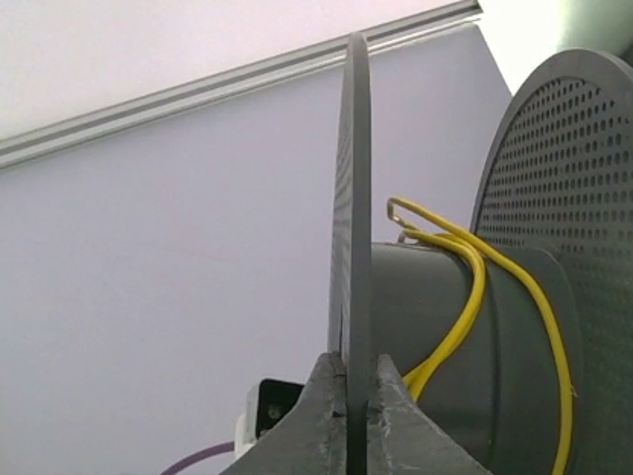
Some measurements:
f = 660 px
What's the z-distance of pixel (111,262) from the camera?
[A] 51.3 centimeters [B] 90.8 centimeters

B

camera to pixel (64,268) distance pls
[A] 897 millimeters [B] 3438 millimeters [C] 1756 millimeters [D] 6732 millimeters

A

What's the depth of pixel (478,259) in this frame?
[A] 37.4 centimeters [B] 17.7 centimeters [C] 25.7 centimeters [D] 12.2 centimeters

B

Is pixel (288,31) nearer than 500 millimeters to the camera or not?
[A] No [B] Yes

A

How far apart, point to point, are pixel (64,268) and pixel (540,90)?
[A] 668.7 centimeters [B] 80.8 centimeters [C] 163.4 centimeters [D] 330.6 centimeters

B

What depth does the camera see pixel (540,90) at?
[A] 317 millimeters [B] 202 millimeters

B

